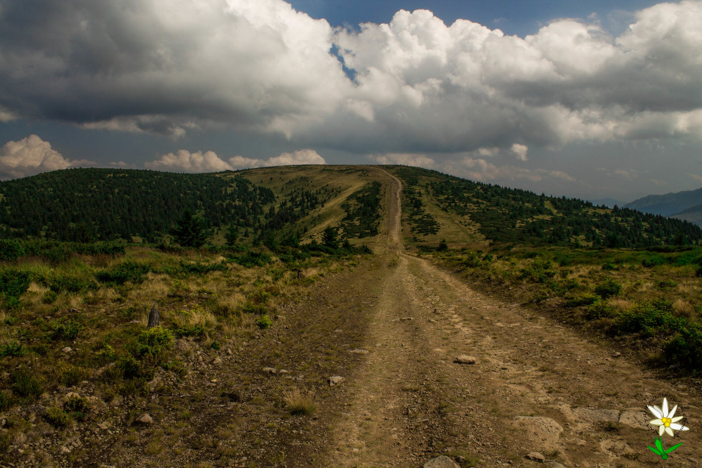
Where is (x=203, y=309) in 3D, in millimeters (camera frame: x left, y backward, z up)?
(5896, -11461, -3024)

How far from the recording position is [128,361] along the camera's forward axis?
276 inches

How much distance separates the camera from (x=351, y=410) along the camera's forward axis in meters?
6.29

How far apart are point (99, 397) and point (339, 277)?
1895 centimetres

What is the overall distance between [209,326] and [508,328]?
1124cm

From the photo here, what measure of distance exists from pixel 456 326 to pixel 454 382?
188 inches

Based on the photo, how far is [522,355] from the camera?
28.8ft

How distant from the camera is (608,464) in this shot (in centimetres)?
437

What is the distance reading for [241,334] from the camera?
402 inches

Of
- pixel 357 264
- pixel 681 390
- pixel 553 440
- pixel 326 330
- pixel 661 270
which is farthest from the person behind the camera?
pixel 357 264

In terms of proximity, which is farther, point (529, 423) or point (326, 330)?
point (326, 330)

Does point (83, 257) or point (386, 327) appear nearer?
point (386, 327)

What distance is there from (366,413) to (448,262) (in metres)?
30.0

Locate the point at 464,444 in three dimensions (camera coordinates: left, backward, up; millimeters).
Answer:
(-1986, -5012, -3681)

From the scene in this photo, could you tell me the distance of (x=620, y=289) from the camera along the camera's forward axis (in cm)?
1290

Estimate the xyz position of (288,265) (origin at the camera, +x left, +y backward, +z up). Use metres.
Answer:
(5.52, -25.42, -2.82)

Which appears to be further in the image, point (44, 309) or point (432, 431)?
point (44, 309)

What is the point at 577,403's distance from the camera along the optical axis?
237 inches

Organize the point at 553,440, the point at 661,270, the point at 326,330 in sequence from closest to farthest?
the point at 553,440
the point at 326,330
the point at 661,270

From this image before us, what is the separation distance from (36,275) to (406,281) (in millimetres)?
21002

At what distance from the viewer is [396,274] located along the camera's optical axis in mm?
27422

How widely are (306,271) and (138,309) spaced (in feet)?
44.5

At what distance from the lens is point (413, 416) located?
600 centimetres
